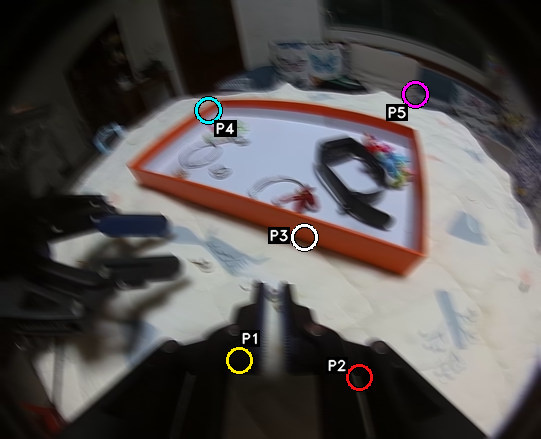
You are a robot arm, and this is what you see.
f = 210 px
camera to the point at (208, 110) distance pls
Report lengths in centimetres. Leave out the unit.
27.7

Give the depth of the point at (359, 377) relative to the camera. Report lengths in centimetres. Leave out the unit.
6.2

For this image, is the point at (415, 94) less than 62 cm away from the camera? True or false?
False.

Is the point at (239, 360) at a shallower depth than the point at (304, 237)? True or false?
True.

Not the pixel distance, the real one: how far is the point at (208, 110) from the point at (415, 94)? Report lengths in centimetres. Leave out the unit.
176.6

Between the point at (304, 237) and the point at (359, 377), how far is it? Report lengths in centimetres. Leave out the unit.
9.7

